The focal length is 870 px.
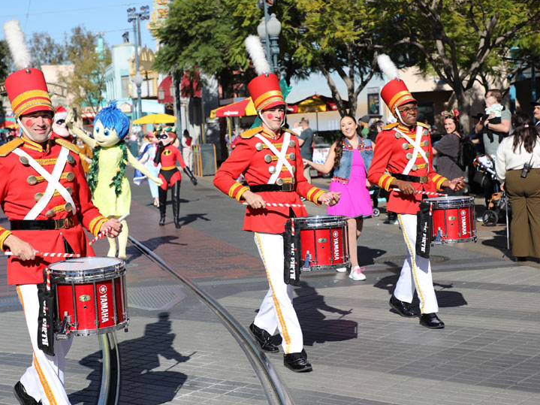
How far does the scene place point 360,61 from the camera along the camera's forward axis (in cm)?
3650

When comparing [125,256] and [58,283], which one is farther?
[125,256]

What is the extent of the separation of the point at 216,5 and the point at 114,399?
3406 cm

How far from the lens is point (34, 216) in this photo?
4.97 meters

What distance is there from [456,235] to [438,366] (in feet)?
4.64

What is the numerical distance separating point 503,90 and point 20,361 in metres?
36.3

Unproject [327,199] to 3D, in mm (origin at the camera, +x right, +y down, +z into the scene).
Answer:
(425, -22, 6440)

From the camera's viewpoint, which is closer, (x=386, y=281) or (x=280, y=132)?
(x=280, y=132)

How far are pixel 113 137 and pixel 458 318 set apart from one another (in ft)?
18.9

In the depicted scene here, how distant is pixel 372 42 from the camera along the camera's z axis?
1164 inches

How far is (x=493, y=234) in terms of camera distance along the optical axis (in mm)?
13414

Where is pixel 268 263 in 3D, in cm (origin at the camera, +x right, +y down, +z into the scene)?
(-1, 45, 647)

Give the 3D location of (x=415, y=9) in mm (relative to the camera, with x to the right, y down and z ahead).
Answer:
(4025, -5335, 24241)

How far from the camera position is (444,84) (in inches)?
2053

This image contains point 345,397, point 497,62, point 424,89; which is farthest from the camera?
point 424,89

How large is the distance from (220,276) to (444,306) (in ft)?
10.7

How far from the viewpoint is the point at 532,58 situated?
37.3 m

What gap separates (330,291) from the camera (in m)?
9.51

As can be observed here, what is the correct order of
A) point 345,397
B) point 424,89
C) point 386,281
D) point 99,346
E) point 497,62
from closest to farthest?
1. point 345,397
2. point 99,346
3. point 386,281
4. point 497,62
5. point 424,89

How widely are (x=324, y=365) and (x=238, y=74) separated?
32.8 metres

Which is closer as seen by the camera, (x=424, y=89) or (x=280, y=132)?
(x=280, y=132)

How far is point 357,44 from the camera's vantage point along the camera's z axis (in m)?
28.1

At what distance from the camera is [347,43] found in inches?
1141
